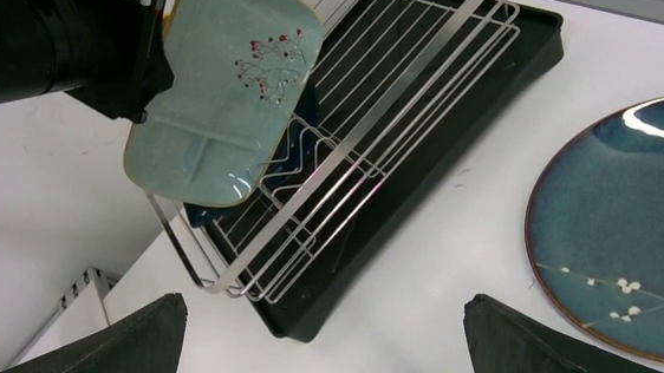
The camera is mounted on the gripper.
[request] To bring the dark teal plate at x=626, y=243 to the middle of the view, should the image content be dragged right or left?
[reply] left
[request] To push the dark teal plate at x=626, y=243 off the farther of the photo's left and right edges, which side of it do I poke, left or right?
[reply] right
